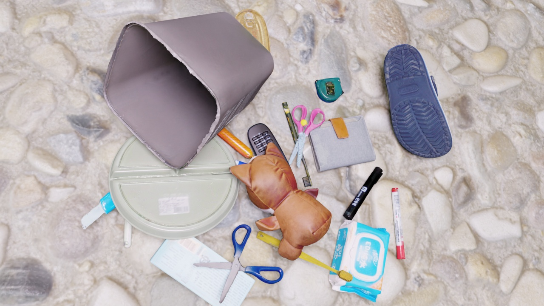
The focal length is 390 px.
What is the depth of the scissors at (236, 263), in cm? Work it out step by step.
Edge pixels: (196, 266), (249, 226)
Actual span across the view ≈ 11.5 cm
Apparent span = √((249 − 196)² + (266 − 226)²) = 66 px
Depth = focal length × actual span / apparent span = 390 × 11.5 / 66 = 68.0 cm
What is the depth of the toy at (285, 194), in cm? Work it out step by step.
Edge pixels: (250, 161), (315, 242)
Actual span across the view ≈ 19.0 cm
Apparent span = √((315 − 250)² + (242 − 161)²) = 104 px
Depth = focal length × actual span / apparent span = 390 × 19.0 / 104 = 71.2 cm
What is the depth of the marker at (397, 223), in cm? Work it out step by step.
Edge pixels: (394, 187), (401, 259)
Actual span across the view ≈ 14.8 cm
Apparent span = √((401 − 394)² + (259 − 187)²) = 72 px
Depth = focal length × actual span / apparent span = 390 × 14.8 / 72 = 80.2 cm
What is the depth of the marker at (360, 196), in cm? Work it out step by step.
Edge pixels: (380, 168), (346, 219)
Actual span across the view ≈ 12.7 cm
Apparent span = √((380 − 346)² + (219 − 168)²) = 61 px
Depth = focal length × actual span / apparent span = 390 × 12.7 / 61 = 81.2 cm
